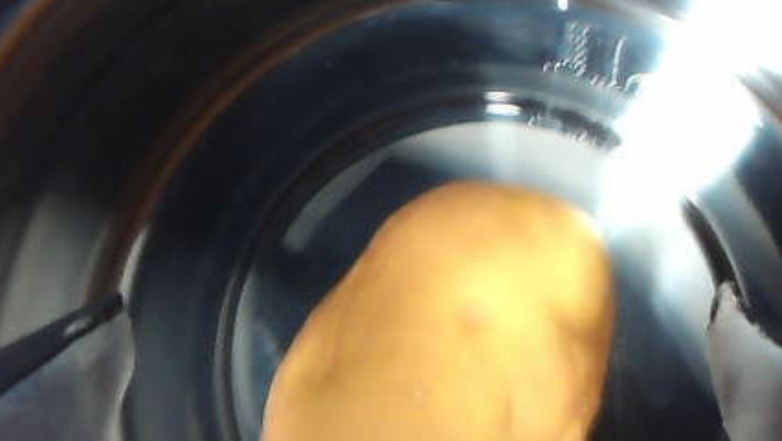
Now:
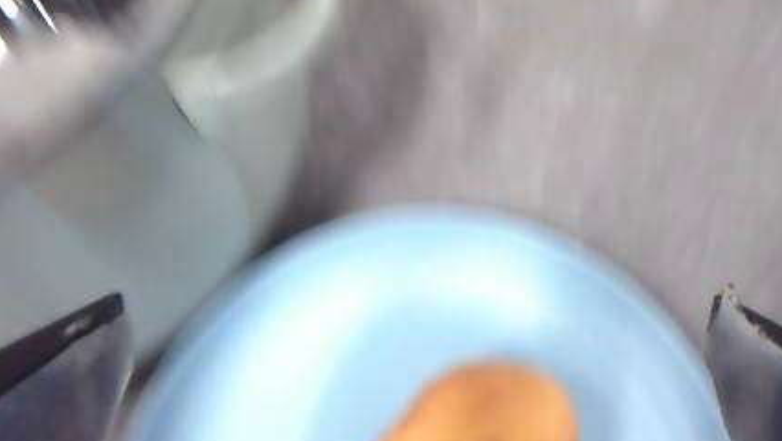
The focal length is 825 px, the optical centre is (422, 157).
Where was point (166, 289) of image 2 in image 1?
out of view
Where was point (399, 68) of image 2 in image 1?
out of view
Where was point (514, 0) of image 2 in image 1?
out of view
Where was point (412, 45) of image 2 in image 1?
out of view
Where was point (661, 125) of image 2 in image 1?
out of view
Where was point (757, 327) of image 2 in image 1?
on the gripper
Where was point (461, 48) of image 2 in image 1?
out of view
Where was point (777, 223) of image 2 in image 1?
out of view
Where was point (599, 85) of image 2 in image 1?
out of view
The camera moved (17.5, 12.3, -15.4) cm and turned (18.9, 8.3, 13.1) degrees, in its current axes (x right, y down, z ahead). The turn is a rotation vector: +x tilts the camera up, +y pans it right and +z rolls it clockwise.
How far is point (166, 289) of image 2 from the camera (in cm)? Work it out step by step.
Same point in image 1: out of view, so can't triangulate
Depth ≈ 27.1 cm
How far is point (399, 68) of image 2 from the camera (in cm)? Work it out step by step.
Same point in image 1: out of view, so can't triangulate
Depth ≈ 38.8 cm
